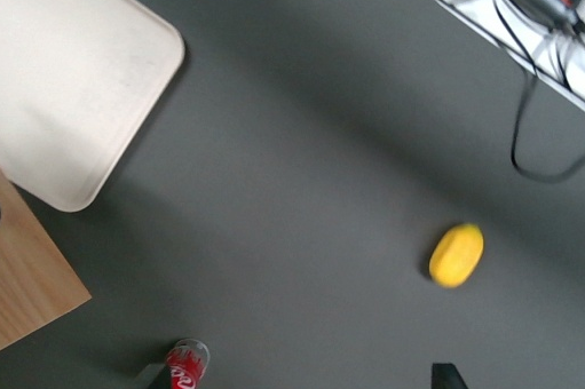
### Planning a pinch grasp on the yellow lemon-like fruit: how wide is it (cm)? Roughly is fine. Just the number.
5

